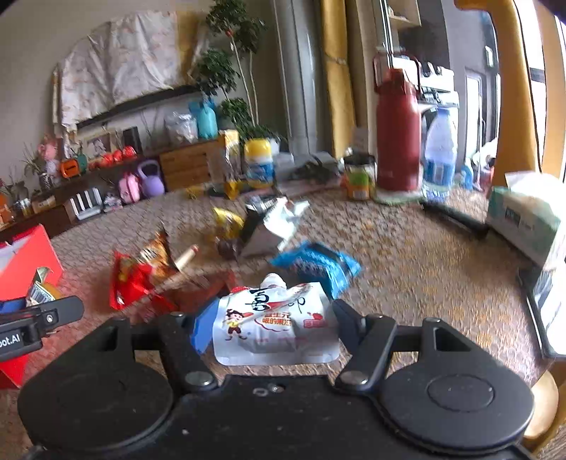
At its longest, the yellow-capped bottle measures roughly 11.0 centimeters.
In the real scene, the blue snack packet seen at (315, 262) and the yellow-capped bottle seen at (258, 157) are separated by 34.3 centimeters, point to point.
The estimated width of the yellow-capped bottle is 5.8 centimeters.
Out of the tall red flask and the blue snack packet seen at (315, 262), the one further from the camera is the tall red flask.
